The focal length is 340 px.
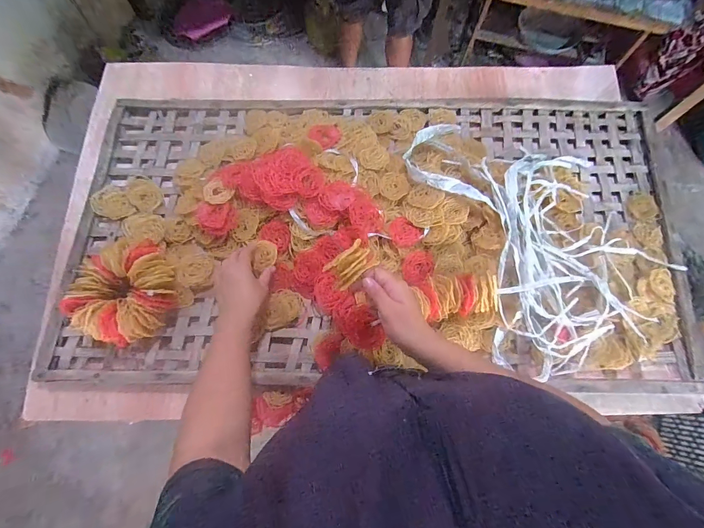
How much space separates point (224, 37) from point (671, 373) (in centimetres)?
199.3

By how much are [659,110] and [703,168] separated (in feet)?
0.980

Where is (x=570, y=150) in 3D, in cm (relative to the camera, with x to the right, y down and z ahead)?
(46.3, -24.0, 71.5)

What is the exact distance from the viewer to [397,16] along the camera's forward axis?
114.6 centimetres

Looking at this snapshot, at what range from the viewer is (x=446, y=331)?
1.936 ft

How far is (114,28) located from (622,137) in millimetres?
1884

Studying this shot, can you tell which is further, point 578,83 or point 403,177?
point 578,83

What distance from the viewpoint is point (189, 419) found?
374 mm

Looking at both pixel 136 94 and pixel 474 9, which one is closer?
pixel 136 94

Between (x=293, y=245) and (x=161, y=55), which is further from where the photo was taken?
(x=161, y=55)

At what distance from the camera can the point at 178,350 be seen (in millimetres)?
606

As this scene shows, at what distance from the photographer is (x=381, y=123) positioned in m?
0.722

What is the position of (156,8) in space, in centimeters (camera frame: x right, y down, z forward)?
(-87.8, -115.0, 151.9)

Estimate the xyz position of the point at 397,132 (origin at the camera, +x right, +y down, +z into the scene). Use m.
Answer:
(0.098, -0.279, 0.718)

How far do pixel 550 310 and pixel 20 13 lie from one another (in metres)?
1.850

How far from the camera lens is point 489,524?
22.9cm

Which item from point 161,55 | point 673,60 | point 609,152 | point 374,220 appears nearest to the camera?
point 374,220

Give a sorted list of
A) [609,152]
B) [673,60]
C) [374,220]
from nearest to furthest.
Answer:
[374,220]
[609,152]
[673,60]

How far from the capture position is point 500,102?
736 mm

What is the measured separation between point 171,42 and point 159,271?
1.530 m

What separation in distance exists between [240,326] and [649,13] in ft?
5.579

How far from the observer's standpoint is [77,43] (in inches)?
52.92

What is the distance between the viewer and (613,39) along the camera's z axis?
135.3cm
